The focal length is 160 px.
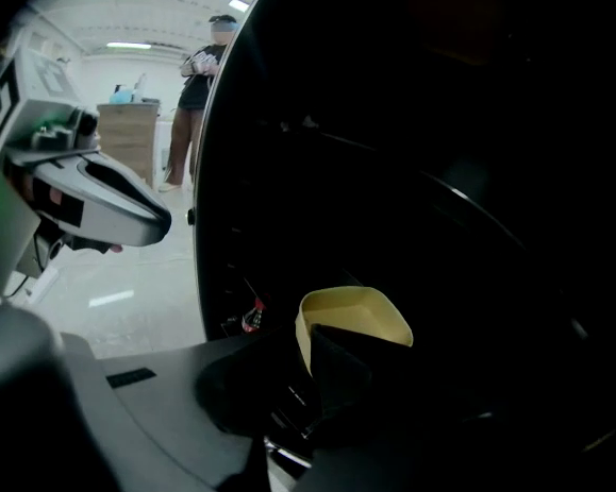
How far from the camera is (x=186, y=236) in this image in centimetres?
83.8

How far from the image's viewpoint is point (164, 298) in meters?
0.52

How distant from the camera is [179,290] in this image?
0.57 meters

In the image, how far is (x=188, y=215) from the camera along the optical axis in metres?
0.17

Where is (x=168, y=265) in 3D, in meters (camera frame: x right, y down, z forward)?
(-0.685, 0.090, 0.638)

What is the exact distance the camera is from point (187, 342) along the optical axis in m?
0.45

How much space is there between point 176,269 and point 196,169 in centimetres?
74.8

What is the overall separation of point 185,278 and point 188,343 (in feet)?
1.01

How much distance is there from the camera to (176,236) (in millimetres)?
796

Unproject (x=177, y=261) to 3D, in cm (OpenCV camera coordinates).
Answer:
(-66.0, 7.7, 67.4)

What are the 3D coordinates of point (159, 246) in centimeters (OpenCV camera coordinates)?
(-81.3, -0.6, 68.9)

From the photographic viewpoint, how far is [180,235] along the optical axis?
0.82m

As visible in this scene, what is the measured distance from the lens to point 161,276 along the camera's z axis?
1.893 feet

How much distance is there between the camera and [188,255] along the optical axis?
2.428 feet
